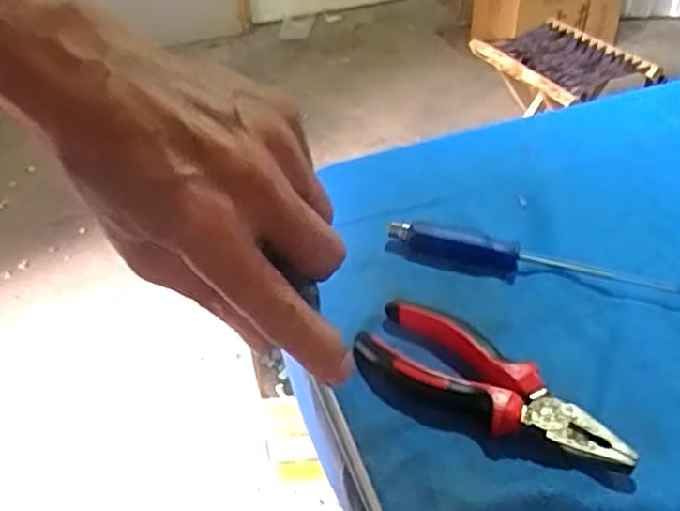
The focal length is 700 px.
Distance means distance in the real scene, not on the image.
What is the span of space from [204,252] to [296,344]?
5.3cm

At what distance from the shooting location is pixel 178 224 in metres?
0.255

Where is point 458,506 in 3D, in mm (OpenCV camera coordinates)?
(57, 120, 333)

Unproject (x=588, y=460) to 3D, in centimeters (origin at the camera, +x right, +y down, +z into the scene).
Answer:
(12.4, 10.2, 34.7)

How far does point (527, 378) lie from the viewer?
0.376m

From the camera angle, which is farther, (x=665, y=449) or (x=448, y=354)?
(x=448, y=354)

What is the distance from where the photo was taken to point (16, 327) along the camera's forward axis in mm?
1410

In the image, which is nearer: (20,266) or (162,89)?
(162,89)

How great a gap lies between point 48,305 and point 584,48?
1228 millimetres

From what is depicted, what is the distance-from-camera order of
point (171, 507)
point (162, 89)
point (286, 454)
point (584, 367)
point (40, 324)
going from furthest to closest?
point (40, 324), point (171, 507), point (286, 454), point (584, 367), point (162, 89)

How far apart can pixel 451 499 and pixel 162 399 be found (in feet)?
3.297

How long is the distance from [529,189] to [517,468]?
0.814 ft

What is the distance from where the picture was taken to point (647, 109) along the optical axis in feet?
1.992

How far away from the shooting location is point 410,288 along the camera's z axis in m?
0.472

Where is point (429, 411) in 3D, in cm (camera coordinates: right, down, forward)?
(4.9, 8.5, 38.2)

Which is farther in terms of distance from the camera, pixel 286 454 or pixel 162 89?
pixel 286 454

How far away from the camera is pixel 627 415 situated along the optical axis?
0.374 metres

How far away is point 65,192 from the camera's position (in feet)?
5.477

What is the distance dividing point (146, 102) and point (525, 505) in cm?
25.0

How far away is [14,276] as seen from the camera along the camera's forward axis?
147.2 cm

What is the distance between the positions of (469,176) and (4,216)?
1403mm

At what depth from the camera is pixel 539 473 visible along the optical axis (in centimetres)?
35.0

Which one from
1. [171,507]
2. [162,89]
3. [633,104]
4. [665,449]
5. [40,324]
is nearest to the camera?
[162,89]
